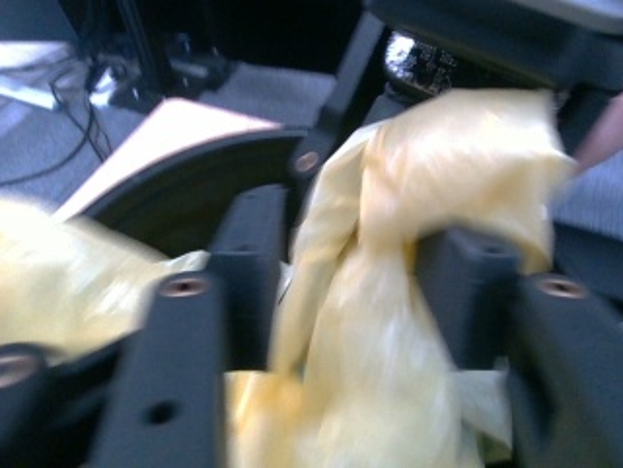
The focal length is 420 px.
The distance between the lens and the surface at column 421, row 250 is 100 mm.
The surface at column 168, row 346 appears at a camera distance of 63 mm.
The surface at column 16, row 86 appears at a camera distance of 1677 mm.
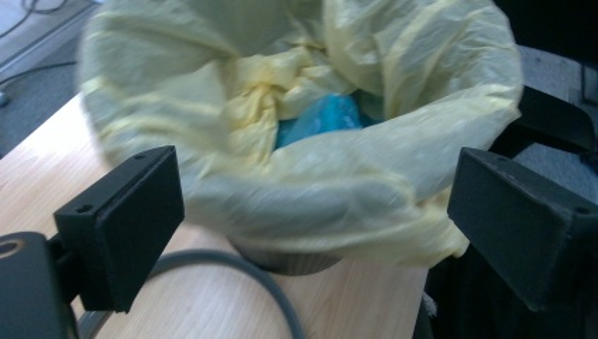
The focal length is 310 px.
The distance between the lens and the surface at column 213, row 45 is 266 mm.
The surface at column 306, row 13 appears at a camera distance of 292 mm.
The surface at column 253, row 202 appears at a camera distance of 167 mm.
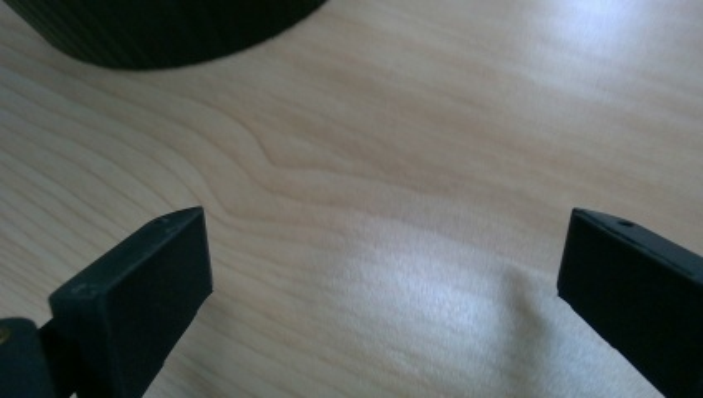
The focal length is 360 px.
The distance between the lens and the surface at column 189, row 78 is 169 mm.
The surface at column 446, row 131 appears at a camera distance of 144 mm.
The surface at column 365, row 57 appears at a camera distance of 165 mm.
